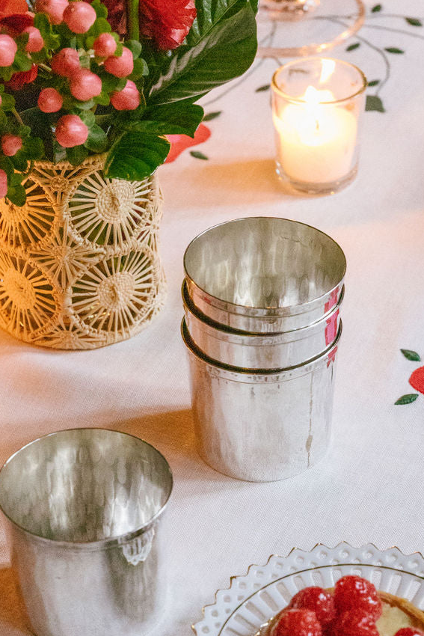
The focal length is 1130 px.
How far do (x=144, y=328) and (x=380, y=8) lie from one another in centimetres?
62

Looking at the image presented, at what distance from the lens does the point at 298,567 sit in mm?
654

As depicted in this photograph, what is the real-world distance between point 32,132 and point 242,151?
1.30ft

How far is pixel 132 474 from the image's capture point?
0.70 metres

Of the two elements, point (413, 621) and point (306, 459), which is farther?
point (306, 459)

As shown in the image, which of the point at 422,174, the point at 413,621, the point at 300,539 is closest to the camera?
the point at 413,621

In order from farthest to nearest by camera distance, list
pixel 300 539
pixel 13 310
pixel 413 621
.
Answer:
pixel 13 310 → pixel 300 539 → pixel 413 621

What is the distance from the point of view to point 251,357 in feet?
2.36

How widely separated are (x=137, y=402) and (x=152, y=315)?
98 mm

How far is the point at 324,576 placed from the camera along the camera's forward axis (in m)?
0.65

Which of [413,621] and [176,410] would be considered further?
[176,410]

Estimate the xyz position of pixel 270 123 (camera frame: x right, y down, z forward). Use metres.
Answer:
(0.06, -0.20, 1.16)

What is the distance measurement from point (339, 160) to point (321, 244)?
0.27 metres

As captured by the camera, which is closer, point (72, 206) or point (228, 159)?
point (72, 206)

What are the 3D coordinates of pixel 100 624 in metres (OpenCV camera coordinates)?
(-0.06, 0.18, 0.64)

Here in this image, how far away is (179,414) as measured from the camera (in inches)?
32.8

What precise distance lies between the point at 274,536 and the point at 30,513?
157 mm

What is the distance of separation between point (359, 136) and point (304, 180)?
0.06 metres

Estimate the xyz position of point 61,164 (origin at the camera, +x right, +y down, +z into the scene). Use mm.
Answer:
(-101, -103, 773)

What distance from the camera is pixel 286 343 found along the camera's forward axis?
0.71 metres

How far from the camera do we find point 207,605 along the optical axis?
0.66m

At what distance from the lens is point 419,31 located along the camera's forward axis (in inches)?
51.1

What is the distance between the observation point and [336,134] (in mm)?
1016
